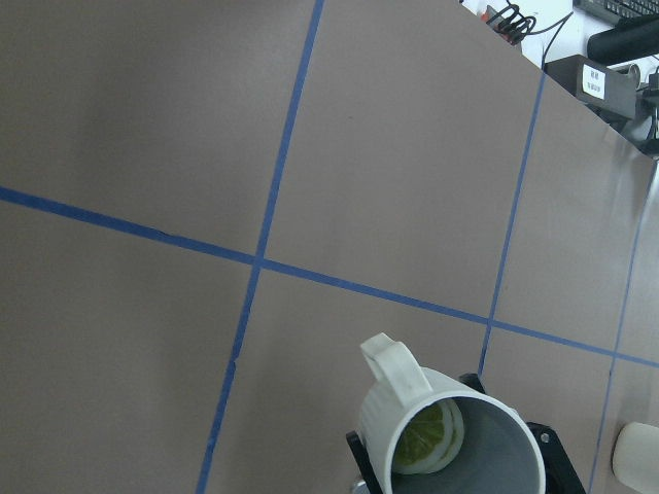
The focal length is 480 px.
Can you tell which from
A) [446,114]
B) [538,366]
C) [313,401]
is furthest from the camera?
[538,366]

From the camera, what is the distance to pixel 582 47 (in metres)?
0.991

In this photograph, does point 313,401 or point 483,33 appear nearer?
point 313,401

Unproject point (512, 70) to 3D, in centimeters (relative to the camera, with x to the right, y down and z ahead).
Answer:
(26.9, -26.5, 70.7)

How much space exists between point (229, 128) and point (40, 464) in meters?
0.337

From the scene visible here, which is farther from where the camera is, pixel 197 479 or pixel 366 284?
pixel 366 284

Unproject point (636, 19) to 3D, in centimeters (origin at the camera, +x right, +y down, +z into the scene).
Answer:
(60.4, -45.5, 93.5)

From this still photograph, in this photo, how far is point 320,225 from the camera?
53.5 cm

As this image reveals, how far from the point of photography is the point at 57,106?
1.269 ft

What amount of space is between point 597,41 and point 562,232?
46.7 cm

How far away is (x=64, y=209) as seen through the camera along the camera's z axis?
1.291 feet

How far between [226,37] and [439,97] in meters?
0.294

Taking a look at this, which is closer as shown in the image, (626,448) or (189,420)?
(189,420)

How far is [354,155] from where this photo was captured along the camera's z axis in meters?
0.556

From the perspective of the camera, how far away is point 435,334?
0.648m

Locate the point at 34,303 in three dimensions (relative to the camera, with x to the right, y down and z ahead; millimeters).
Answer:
(-239, 43, 386)

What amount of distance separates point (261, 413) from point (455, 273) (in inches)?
12.80

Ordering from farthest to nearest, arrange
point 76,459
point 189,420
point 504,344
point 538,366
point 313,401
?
point 538,366 > point 504,344 > point 313,401 > point 189,420 > point 76,459

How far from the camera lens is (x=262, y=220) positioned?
494 mm

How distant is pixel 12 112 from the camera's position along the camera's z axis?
1.216 feet

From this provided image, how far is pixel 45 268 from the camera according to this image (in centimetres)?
38.8

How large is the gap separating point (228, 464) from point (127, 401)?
12.8 cm

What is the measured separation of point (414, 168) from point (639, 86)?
0.807 m
